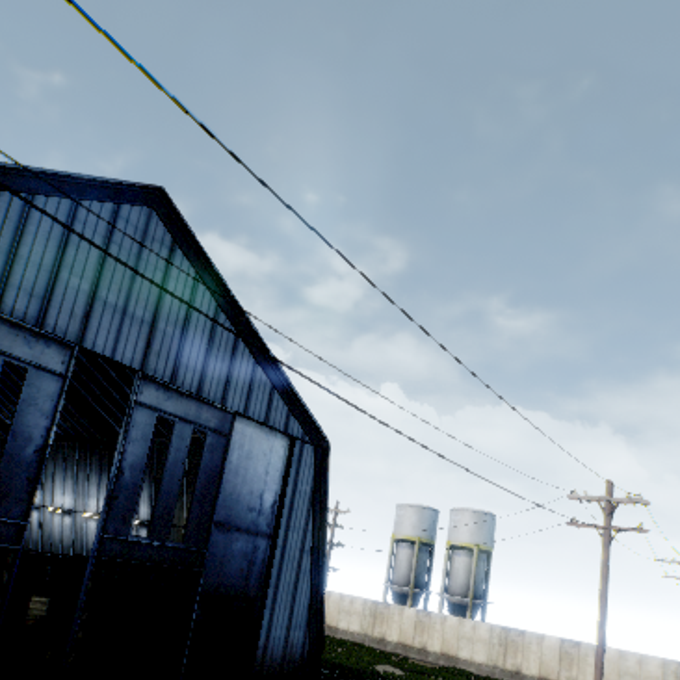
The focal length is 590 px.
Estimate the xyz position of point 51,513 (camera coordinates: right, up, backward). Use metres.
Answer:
(-20.61, -12.59, -40.83)

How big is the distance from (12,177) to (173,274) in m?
5.84

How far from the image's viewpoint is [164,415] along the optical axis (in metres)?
20.6

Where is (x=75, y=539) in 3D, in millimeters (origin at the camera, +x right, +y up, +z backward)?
(-18064, -13798, -38789)

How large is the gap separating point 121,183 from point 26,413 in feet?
26.5

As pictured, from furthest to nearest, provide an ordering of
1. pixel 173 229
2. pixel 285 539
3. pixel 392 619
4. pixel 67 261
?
pixel 392 619
pixel 285 539
pixel 173 229
pixel 67 261

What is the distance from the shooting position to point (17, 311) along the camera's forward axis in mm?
17234

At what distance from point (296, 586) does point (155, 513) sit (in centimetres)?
873

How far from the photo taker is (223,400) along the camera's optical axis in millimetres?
23170

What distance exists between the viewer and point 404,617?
4428cm

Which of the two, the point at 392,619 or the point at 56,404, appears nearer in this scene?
the point at 56,404

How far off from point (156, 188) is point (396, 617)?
37.5 meters

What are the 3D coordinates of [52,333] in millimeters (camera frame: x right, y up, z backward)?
(-8603, 46, -17978)

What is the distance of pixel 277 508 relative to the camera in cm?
2474

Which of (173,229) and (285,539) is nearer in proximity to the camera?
(173,229)

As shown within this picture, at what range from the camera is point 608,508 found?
1781 cm

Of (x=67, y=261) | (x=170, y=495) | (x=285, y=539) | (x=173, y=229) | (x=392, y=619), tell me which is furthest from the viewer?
(x=392, y=619)

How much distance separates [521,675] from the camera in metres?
37.9

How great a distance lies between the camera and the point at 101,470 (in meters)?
38.1

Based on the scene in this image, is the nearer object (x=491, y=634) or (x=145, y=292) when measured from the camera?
(x=145, y=292)

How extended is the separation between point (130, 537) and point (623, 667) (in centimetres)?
3279

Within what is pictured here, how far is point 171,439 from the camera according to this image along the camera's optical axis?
2074 centimetres

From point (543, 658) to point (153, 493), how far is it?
92.2 feet
